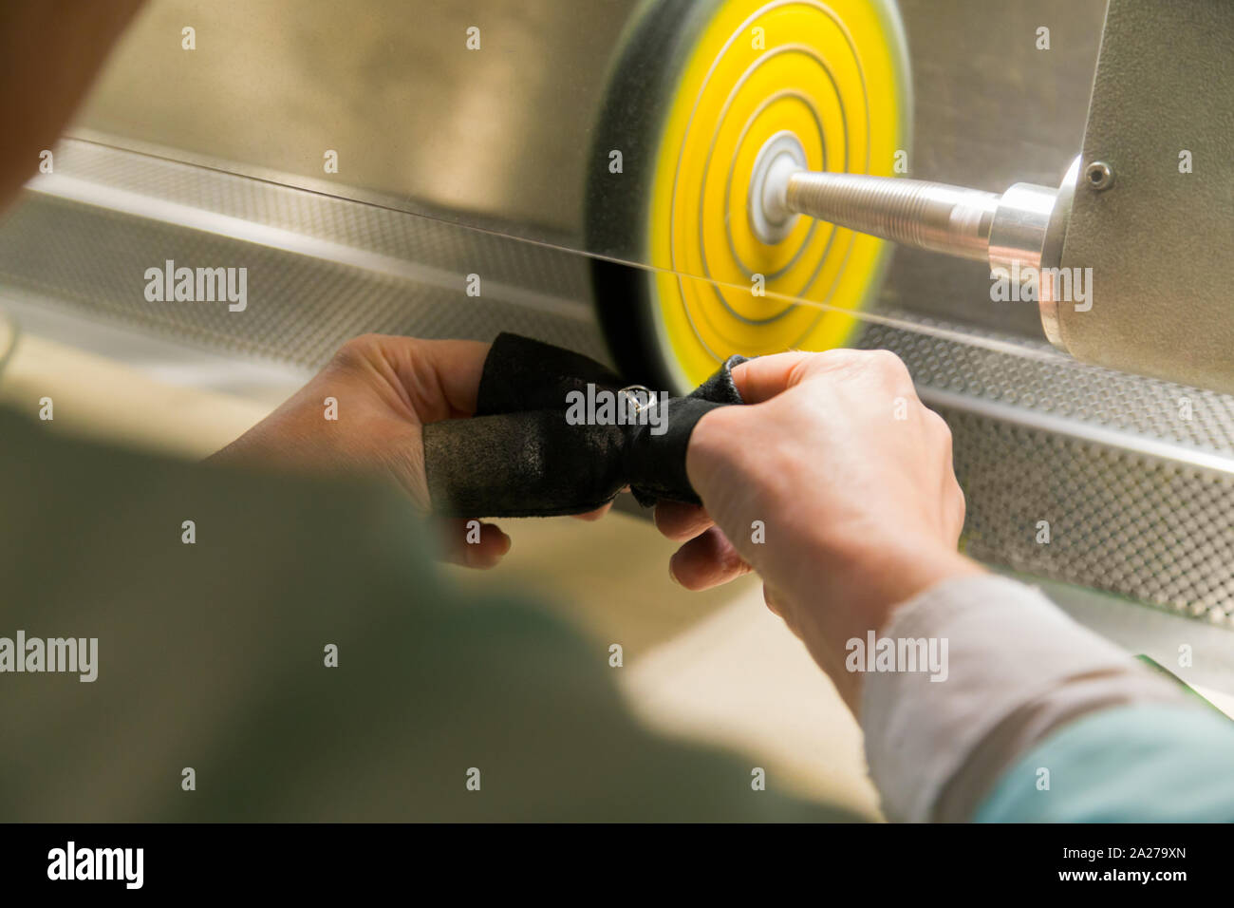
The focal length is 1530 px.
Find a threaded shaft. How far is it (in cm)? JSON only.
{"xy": [899, 210], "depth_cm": 68.2}
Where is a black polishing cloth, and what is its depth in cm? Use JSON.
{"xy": [553, 447], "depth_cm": 62.1}
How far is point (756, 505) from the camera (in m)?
0.56
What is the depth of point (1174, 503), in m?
0.75
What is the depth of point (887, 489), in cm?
53.2
